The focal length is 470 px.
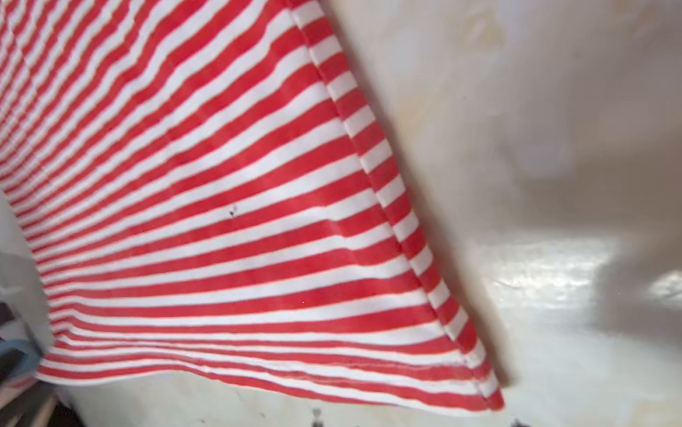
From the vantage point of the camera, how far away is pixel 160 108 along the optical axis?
7.28 inches

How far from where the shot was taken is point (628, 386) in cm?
9.9

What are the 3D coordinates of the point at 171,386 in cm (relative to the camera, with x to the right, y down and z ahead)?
(-10.8, 10.6, 34.4)

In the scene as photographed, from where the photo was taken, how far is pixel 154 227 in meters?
0.233

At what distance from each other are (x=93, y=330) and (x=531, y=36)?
0.380m

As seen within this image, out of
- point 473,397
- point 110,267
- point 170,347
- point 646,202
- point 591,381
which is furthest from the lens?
point 110,267

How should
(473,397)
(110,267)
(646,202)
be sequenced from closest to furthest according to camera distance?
(646,202) < (473,397) < (110,267)

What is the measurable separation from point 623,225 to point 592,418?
0.051 metres

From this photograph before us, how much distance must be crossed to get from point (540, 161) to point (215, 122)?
108mm

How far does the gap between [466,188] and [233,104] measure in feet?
0.258

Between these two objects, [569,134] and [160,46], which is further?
[160,46]

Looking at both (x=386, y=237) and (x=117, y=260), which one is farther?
(x=117, y=260)

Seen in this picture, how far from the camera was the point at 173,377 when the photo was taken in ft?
1.082

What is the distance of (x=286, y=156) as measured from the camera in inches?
5.73

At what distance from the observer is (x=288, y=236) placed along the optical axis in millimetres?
161

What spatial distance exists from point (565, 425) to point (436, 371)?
0.038 meters

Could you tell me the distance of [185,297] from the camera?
237 millimetres

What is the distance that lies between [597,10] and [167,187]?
174mm

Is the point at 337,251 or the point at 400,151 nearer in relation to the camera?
the point at 400,151

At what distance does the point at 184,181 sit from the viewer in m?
0.194

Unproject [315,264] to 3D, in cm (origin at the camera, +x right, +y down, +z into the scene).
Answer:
(-0.7, 1.5, 15.6)

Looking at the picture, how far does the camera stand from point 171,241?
8.87 inches

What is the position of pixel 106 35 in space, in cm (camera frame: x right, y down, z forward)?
(-8.5, -6.3, 19.3)
